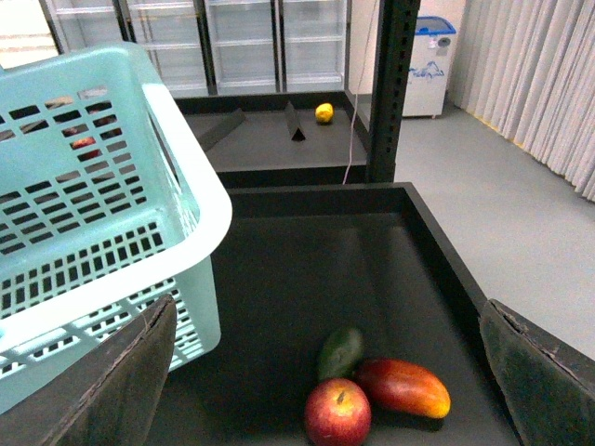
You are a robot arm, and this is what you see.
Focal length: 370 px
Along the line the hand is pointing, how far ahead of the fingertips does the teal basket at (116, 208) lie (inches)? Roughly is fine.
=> approximately 12 in
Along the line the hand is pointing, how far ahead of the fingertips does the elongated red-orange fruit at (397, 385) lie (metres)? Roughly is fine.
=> approximately 0.22 m
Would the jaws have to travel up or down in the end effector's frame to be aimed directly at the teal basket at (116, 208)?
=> down
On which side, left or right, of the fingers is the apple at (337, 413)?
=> right
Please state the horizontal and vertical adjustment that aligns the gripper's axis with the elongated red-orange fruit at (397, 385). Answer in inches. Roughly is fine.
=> 5 in right, 13 in down
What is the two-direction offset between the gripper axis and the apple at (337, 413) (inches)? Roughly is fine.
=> 1 in right, 13 in down
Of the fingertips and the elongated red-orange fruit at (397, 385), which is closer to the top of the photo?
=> the fingertips
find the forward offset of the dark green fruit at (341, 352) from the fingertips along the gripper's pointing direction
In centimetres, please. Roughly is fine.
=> approximately 27 cm
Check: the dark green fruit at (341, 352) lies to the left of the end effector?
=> no
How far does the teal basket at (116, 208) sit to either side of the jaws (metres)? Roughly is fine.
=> 0.22 m left
